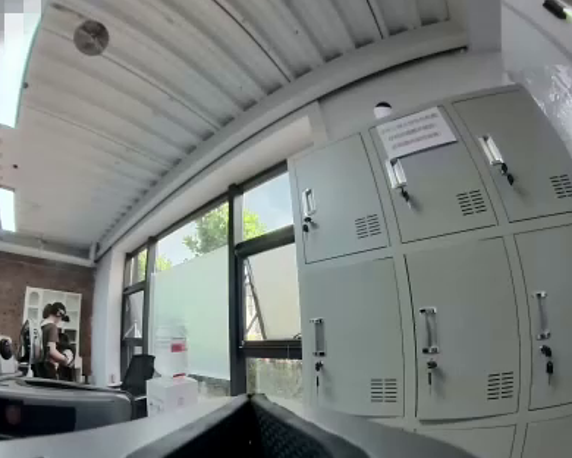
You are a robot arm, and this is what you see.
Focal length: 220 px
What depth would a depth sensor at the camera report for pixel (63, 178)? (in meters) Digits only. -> 1.8
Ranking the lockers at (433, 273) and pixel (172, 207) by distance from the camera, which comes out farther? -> pixel (172, 207)
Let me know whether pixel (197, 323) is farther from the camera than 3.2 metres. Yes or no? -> no
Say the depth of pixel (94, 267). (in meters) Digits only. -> 3.0
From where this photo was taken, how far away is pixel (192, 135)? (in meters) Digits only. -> 1.9
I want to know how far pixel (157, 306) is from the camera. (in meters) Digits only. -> 2.3
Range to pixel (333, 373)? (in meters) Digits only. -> 0.5
